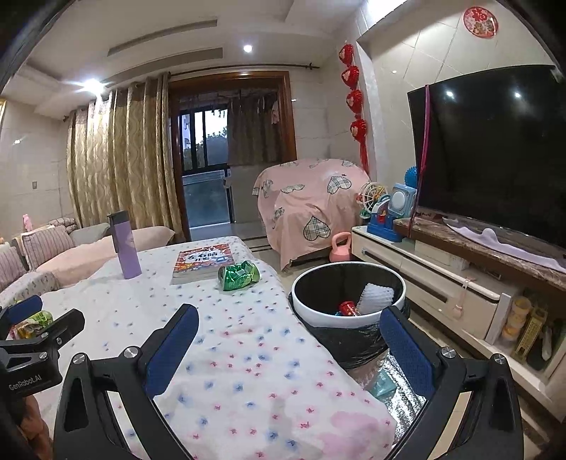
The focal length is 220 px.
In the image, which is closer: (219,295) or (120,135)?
(219,295)

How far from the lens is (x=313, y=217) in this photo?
1.602 metres

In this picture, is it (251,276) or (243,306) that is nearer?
(243,306)

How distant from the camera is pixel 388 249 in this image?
3.746 ft

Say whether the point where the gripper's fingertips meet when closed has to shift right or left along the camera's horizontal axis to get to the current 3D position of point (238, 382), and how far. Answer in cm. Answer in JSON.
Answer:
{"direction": "left", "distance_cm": 5.8}

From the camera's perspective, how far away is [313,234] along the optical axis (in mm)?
1620

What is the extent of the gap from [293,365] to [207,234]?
3.263 meters

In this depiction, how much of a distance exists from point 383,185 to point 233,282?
1.478 meters

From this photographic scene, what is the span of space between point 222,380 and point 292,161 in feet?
8.182

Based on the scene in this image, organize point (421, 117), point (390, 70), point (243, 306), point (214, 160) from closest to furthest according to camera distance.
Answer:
point (243, 306) < point (421, 117) < point (390, 70) < point (214, 160)

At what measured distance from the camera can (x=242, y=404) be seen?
18.2cm

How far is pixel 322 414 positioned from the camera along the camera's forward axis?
166 millimetres

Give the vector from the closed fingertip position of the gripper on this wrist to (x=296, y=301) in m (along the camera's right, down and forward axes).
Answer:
(0.014, 0.055, 0.203)

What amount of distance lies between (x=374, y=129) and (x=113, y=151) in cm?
273.9

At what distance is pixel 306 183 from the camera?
1863 mm

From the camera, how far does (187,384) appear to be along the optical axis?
20.4 cm

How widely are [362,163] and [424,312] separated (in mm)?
1287

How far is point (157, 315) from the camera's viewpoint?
1.139 feet

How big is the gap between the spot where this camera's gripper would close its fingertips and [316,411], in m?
0.143

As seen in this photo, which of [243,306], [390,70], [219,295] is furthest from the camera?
[390,70]

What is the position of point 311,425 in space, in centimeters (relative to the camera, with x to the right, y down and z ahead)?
(2.3, 17.6, 15.4)

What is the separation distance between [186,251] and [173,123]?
2.291 m

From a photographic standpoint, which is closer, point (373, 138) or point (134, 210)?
point (373, 138)

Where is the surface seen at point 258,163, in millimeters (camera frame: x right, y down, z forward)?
(-501, -1384, 3605)

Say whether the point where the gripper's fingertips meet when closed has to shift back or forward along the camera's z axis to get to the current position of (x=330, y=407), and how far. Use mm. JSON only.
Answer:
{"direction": "forward", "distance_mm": 43}

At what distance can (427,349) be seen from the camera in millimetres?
63

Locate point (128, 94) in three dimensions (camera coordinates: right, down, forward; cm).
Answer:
(-188.7, -175.7, 159.5)
